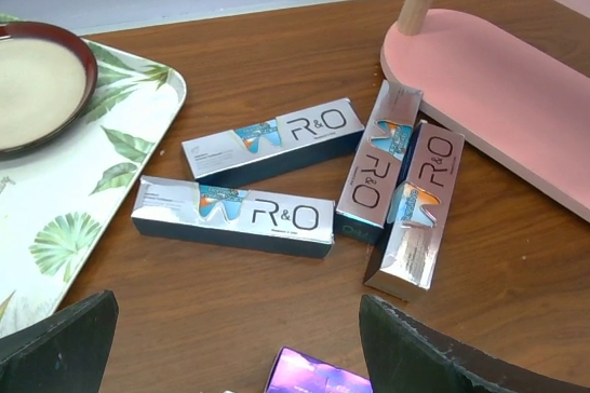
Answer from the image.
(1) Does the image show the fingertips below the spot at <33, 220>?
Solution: Yes.
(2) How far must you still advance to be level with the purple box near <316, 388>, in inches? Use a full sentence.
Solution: The purple box near <316, 388> lies ahead of the gripper tips, along the gripper axis, by 2 inches.
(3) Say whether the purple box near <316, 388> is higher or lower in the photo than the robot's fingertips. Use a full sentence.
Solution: The purple box near <316, 388> is lower in the photo.
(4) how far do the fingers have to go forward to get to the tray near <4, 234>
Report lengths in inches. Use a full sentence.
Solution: Depth-wise, along the approach, the tray near <4, 234> lies in front of the fingers by 8 inches.
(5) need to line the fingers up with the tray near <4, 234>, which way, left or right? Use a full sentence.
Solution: Relative to the gripper, the tray near <4, 234> is on the left.
